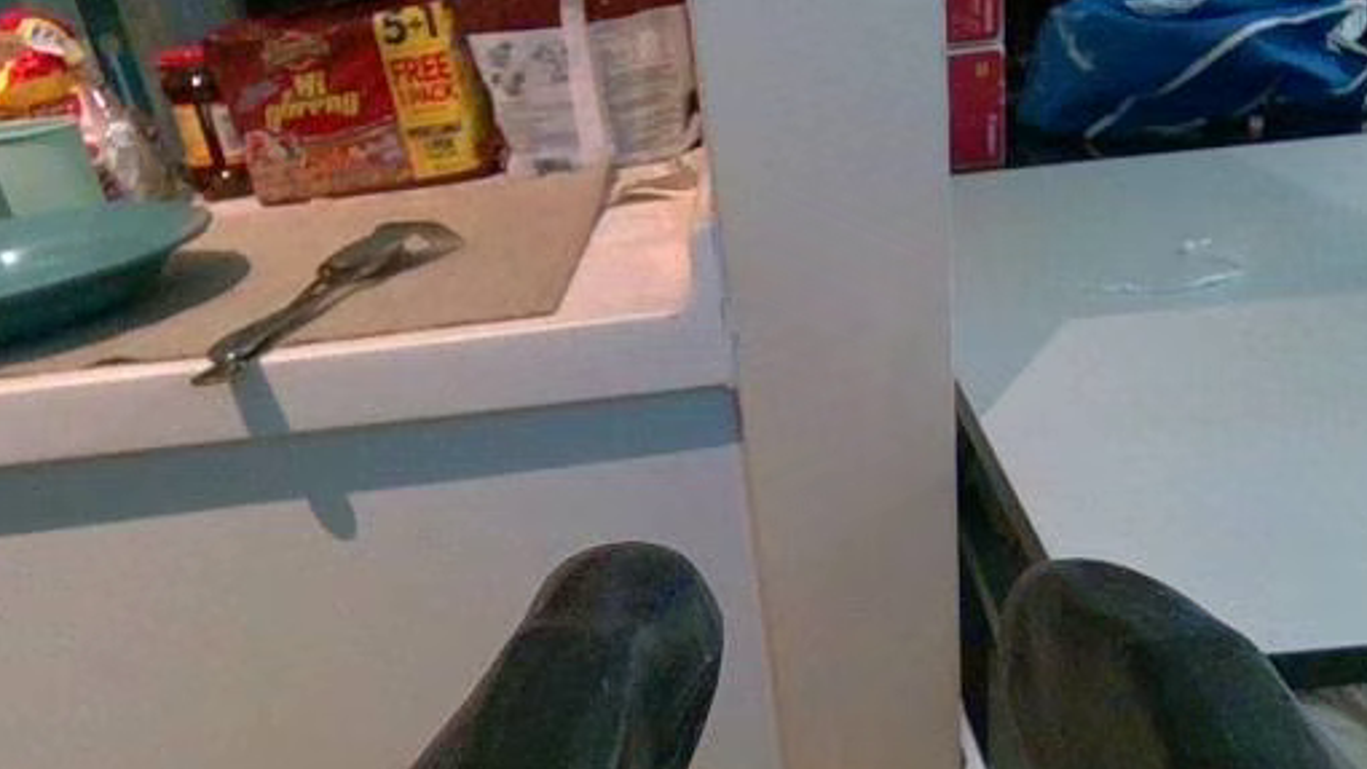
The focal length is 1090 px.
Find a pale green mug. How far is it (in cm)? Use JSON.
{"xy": [25, 167], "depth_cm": 64.3}
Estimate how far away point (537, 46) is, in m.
0.685
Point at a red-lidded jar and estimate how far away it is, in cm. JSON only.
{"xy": [215, 170], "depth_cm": 78.5}
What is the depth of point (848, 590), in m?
0.510
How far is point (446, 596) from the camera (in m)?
0.508
